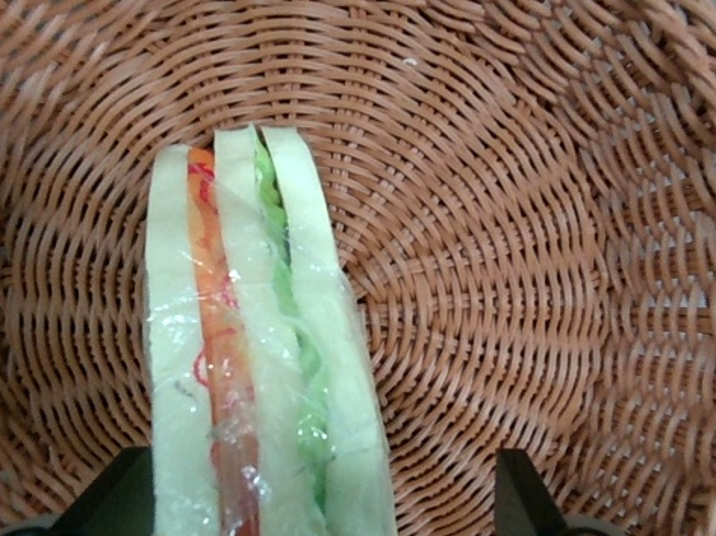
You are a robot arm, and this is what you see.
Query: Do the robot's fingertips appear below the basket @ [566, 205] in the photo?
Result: Yes
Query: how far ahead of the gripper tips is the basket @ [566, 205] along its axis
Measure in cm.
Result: 5.3 cm
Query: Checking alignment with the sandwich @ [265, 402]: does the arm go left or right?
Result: Left
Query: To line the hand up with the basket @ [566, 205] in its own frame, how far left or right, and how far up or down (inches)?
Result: 3.2 in to the right and 2.7 in up
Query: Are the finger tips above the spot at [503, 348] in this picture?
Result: No
